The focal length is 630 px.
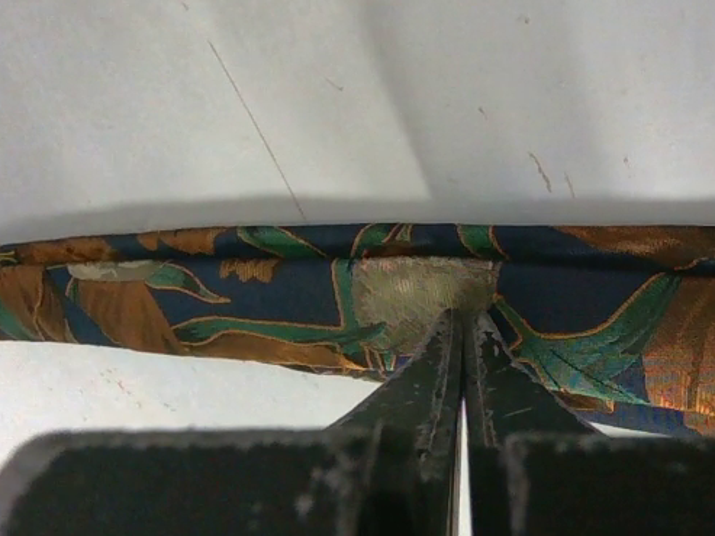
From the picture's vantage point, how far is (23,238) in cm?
24.7

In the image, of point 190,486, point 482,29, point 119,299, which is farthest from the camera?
point 119,299

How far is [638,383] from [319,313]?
81 millimetres

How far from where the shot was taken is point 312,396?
204 millimetres

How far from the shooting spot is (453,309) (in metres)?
0.14

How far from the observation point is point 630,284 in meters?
0.12

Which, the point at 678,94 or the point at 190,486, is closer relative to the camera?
the point at 190,486

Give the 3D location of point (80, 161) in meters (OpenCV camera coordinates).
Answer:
(-0.084, -0.033, 0.208)

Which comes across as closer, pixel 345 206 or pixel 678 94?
pixel 678 94

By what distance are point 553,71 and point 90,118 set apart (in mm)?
139

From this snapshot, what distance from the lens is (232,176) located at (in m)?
0.18

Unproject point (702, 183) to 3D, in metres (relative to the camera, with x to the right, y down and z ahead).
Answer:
(0.066, -0.016, 0.111)

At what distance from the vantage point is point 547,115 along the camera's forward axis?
4.78 inches

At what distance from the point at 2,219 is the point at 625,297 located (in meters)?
0.22

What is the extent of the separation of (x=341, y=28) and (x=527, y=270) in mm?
67

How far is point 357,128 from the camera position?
0.15 meters

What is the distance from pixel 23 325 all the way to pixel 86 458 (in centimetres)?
23.3

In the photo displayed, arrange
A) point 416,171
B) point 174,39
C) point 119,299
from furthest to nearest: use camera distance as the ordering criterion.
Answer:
point 119,299, point 174,39, point 416,171

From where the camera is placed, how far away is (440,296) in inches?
5.67

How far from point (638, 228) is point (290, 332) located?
0.10 meters

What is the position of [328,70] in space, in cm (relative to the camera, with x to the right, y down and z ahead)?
(-0.6, -4.5, 14.5)

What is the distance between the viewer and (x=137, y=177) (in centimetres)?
19.8

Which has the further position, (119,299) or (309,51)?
(119,299)
